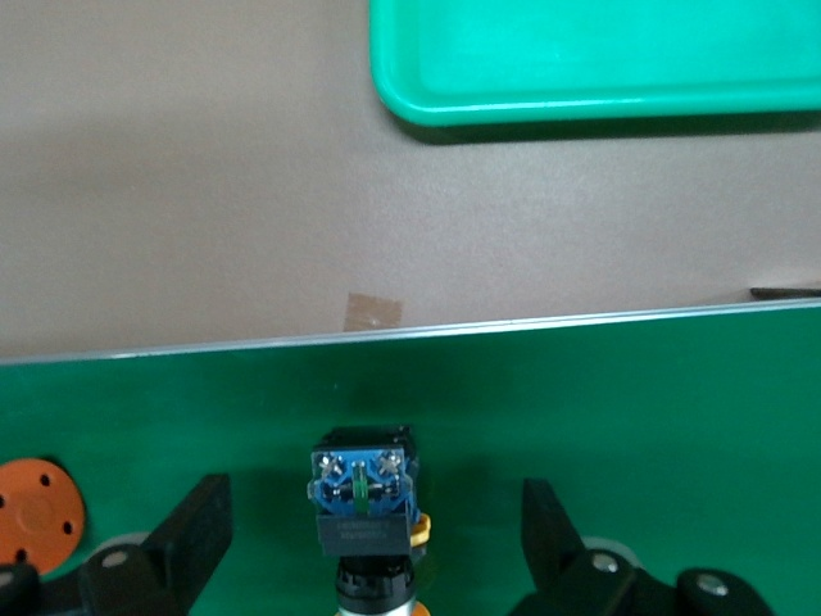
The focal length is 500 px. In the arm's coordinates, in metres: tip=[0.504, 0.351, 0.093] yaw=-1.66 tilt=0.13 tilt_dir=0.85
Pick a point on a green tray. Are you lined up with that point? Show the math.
Green tray: at (452, 60)
Spot straight below the gripper: (381, 490)
Offset right in the image ≈ 0.024 m
Offset up in the image ≈ 0.181 m
Image right, in the arm's axes = (cos(yaw), sin(yaw)) = (cos(-1.66), sin(-1.66)) = (-0.089, -0.996)
Image up, in the arm's axes = (-sin(yaw), cos(yaw)) = (0.996, -0.089)
Move = offset right × image right + offset up × image up = 0.024 × (-0.089, -0.996) + 0.181 × (0.996, -0.089) = (0.178, -0.040) m
New position = tip + move = (0.504, 0.351) + (0.178, -0.040) = (0.682, 0.311) m
Distance to move = √(0.178² + (-0.040)²) = 0.182 m
Lined up (within 0.02 m)? 0.182 ≥ 0.02, so no
